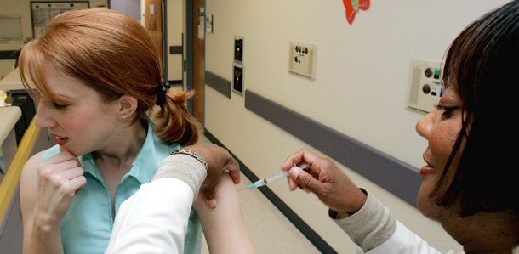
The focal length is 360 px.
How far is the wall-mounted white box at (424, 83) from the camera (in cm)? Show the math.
Edge pixels: (424, 60), (424, 113)
True size ≈ 25.2 cm
Apparent size = 113 − 60 = 53 px
Distance from the camera = focal length × true size ÷ apparent size = 360 × 25.2 ÷ 53 = 171.2 cm
